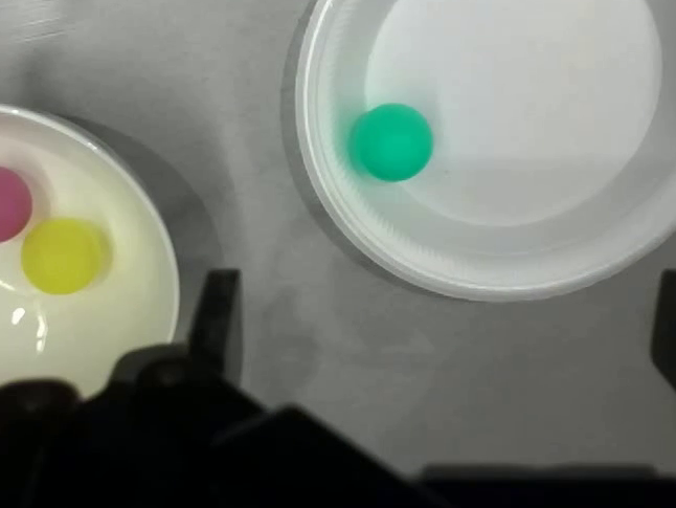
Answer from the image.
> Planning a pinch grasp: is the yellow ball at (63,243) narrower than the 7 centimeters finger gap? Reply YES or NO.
YES
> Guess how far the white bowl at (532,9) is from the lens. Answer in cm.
38.9 centimeters
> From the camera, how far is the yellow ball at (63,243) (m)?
0.390 meters
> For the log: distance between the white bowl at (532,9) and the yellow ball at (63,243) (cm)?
26.6 centimeters
